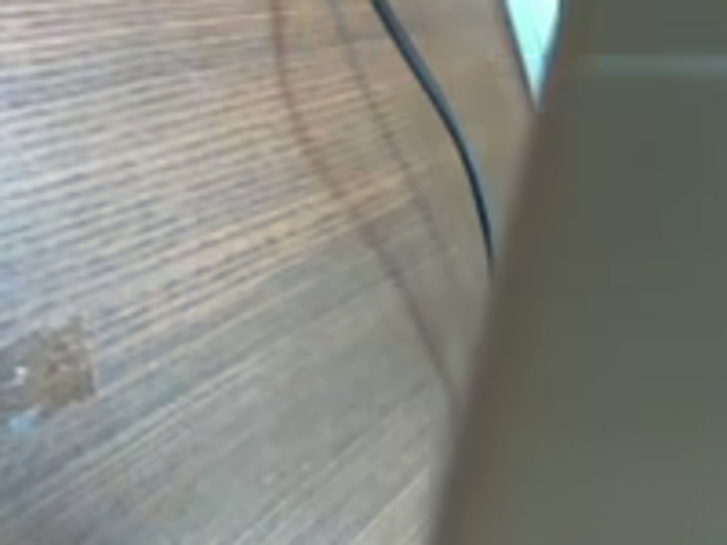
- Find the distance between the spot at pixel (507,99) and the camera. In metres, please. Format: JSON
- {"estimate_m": 0.463}
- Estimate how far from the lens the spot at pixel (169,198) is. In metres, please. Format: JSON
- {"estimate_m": 0.284}
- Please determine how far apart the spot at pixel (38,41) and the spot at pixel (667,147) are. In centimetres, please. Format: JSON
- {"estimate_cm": 20.9}
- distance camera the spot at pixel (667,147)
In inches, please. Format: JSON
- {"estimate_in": 2.4}
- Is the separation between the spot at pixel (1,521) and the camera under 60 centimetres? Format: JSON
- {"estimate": true}
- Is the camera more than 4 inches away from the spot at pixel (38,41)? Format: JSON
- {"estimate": true}
